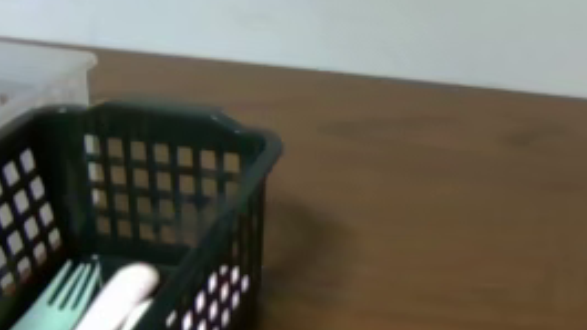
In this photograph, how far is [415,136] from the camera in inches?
20.96

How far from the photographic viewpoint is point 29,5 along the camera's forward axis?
2.234ft

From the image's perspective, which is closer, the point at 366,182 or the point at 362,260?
the point at 362,260

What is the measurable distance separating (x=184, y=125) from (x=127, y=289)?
8.7 centimetres

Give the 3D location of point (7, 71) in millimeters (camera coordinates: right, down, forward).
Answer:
(-154, -51, 443)

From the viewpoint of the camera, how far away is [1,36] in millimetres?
707

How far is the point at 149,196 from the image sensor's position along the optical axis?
392 mm

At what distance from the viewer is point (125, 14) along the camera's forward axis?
658mm

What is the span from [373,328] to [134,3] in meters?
0.402

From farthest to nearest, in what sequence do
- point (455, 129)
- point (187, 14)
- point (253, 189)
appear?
1. point (187, 14)
2. point (455, 129)
3. point (253, 189)

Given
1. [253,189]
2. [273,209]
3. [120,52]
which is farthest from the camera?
[120,52]

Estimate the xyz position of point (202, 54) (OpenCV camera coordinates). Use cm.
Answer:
(-7.4, -9.5, 65.4)

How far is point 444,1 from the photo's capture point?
563 mm

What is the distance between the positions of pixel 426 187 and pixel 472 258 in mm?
82

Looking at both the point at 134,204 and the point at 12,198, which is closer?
the point at 12,198

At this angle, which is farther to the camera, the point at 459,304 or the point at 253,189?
the point at 459,304

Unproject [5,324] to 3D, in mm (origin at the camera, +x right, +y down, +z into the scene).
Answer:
(-130, 75, 368)

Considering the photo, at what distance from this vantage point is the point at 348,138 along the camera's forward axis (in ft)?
1.748

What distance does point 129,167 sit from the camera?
0.386m

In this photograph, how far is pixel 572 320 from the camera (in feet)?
1.137

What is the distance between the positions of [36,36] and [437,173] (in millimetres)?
400

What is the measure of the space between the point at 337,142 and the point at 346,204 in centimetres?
8.3

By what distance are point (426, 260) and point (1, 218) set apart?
0.214 m
